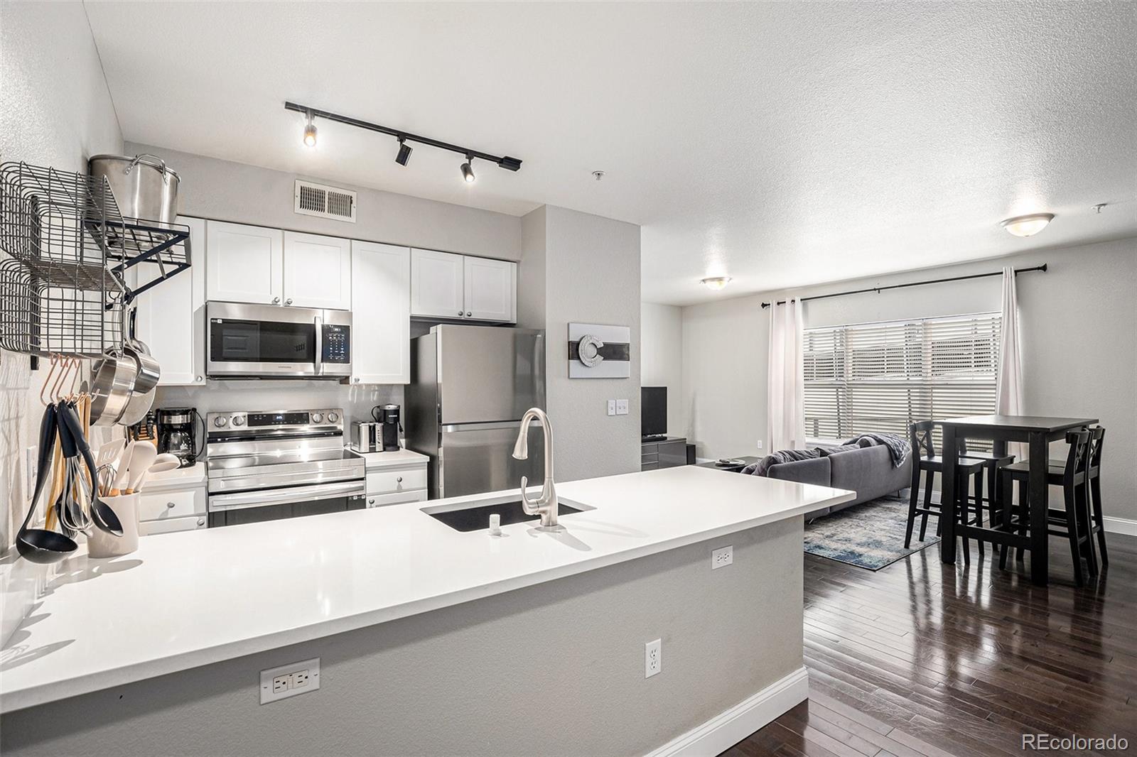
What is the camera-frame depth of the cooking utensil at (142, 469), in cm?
142.6
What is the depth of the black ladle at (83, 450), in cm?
119.0
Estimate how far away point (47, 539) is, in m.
1.097
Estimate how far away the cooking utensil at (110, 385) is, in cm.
128.0
